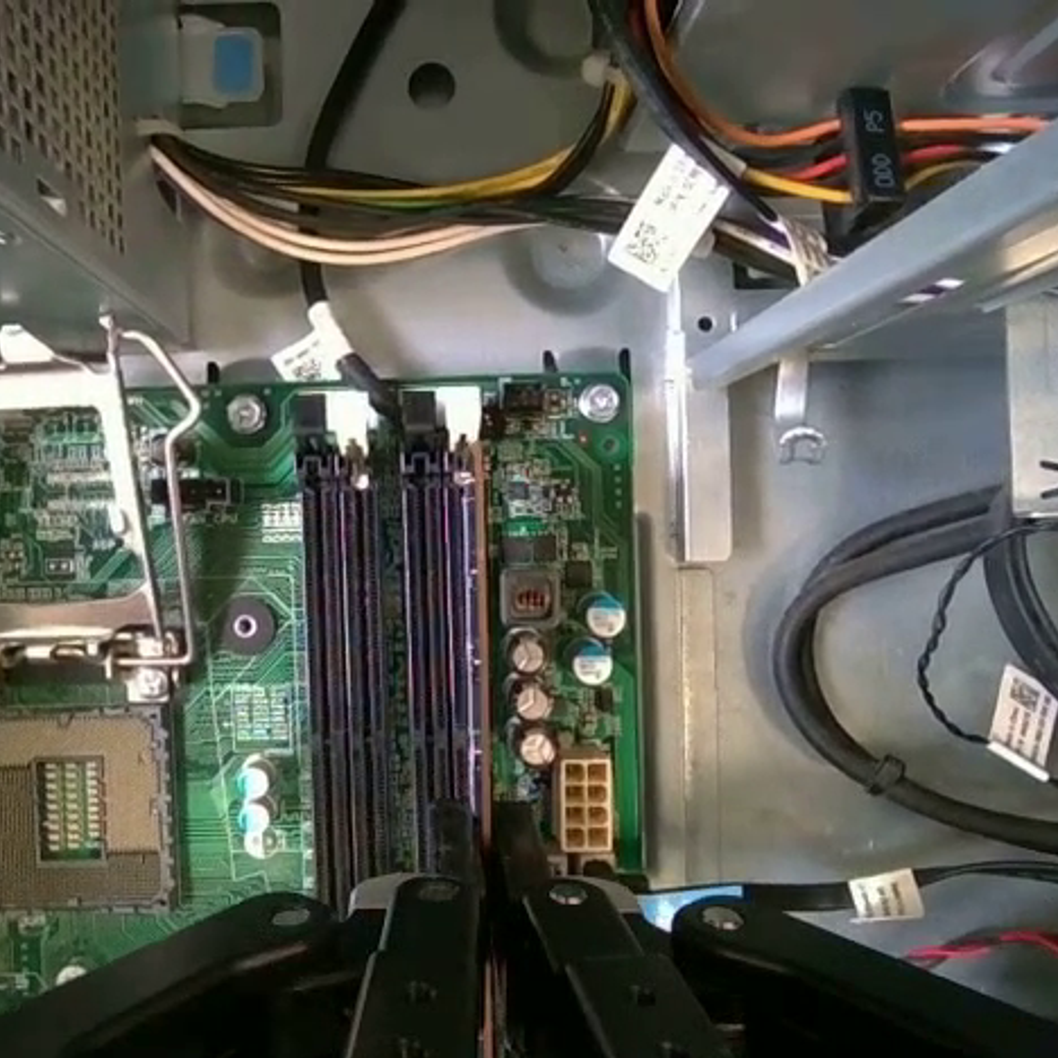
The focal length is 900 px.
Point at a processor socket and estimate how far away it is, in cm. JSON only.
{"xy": [66, 801], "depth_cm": 18.5}
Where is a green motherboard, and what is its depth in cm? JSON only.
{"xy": [240, 749], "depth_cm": 18.5}
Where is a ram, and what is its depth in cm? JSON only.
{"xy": [471, 681], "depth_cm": 17.6}
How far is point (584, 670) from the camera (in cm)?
17.7
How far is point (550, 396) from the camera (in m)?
0.183
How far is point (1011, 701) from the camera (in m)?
0.192
